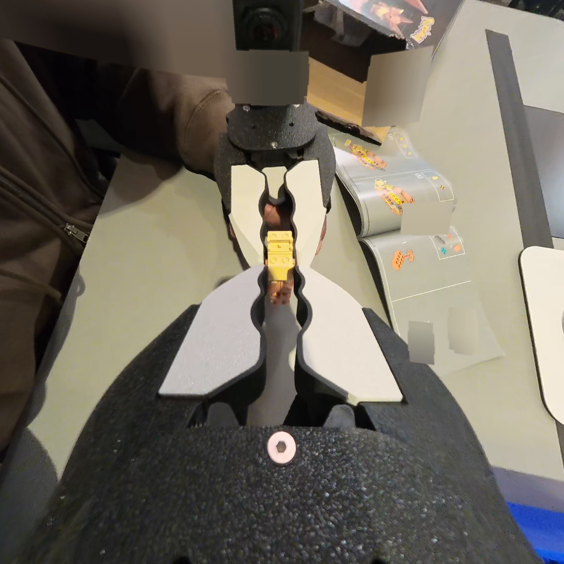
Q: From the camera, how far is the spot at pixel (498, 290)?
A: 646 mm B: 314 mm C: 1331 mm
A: B
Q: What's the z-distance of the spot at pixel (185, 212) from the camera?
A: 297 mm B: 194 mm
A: A
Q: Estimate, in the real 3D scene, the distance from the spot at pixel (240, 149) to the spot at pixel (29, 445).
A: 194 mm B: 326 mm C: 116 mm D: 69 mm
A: B
